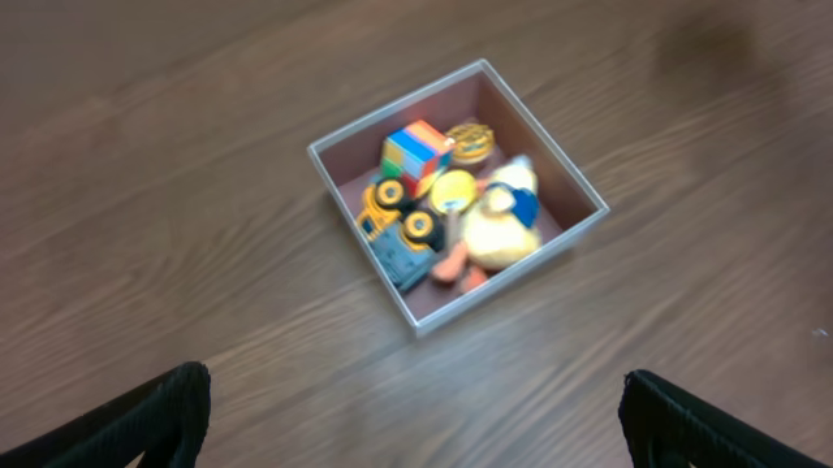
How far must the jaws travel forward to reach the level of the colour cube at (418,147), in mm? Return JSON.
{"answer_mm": 343}
